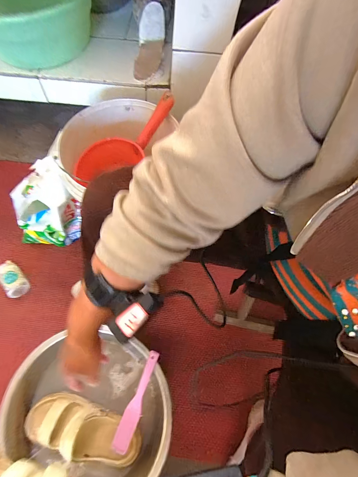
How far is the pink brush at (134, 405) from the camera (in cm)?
55.4
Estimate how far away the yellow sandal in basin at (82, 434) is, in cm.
54.6
